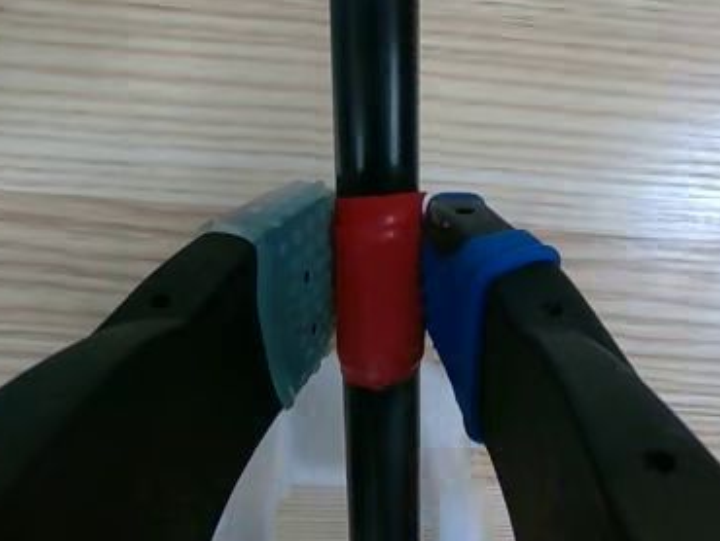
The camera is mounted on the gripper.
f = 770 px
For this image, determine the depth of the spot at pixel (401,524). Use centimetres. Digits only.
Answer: 13
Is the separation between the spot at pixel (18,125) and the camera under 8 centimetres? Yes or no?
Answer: No.
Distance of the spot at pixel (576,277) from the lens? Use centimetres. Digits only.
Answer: 21
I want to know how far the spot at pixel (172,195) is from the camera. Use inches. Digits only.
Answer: 8
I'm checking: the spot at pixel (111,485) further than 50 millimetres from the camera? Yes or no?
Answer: Yes.
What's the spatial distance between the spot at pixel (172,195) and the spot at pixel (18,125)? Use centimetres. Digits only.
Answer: 4
